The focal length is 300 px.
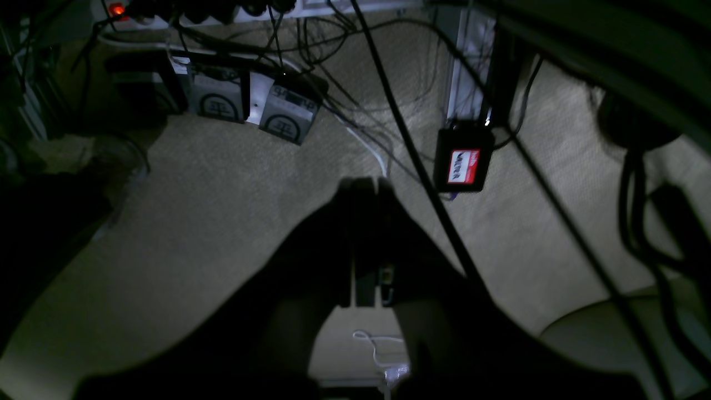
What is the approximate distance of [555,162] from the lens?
64.9 cm

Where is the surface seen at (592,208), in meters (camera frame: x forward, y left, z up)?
(0.715, -0.551, -0.013)

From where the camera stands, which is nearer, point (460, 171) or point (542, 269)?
point (460, 171)

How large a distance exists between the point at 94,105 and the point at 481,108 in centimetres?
73.8

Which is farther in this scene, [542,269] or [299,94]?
[542,269]

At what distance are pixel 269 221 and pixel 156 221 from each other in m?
0.285

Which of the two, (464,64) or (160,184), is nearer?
(464,64)

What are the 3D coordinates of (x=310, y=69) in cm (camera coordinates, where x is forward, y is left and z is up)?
(55.3, 9.4, 24.6)

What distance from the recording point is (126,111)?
590 mm

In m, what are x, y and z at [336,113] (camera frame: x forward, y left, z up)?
(0.601, 0.049, 0.178)

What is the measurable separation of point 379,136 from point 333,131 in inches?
3.71

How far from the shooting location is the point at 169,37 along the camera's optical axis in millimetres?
501

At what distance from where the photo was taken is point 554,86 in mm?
556

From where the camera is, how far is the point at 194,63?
0.522m

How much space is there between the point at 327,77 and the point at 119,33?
1.143 ft

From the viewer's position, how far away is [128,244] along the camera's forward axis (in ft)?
2.630

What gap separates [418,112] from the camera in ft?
1.932

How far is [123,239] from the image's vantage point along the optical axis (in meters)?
0.791

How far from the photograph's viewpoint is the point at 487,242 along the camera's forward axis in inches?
31.06

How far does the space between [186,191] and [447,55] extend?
0.632 m

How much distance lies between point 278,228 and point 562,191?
2.246 ft
